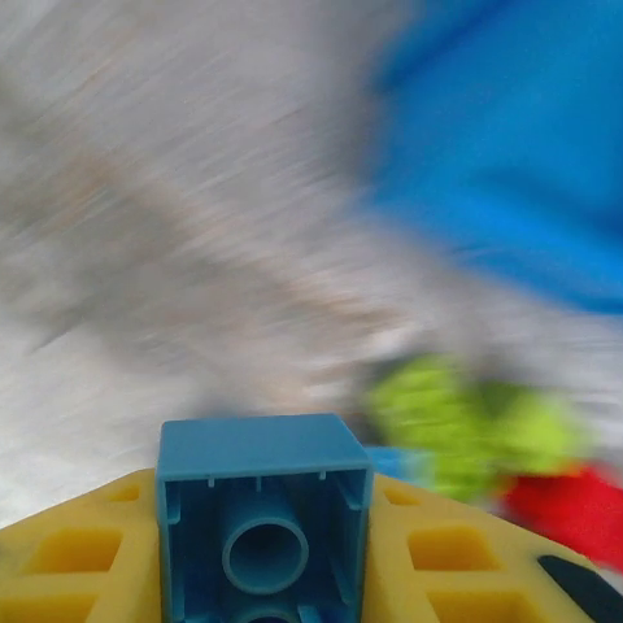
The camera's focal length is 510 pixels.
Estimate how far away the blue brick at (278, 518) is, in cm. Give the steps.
Real size ~ 2.9 cm
Opposite edges: (158, 518), (366, 518)
Apparent size = 366 - 158 = 208 px
Depth = focal length * real size / apparent size = 510 * 2.9 / 208 = 7.1 cm
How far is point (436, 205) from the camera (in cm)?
14.8
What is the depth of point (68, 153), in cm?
17.1
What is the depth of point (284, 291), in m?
0.195
